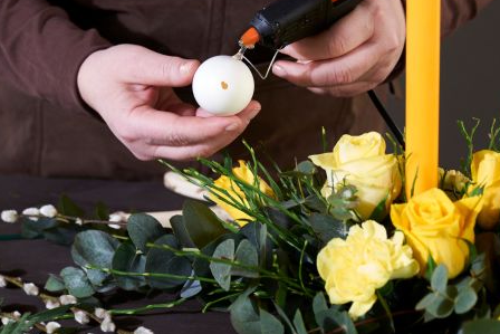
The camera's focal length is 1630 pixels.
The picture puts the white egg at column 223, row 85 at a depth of 109 cm.
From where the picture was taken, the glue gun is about 115 cm away.
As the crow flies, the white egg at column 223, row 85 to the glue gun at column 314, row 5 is 11 cm.
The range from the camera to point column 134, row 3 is 148 cm.
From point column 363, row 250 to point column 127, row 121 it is 31 cm.
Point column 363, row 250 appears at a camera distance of 97 cm.
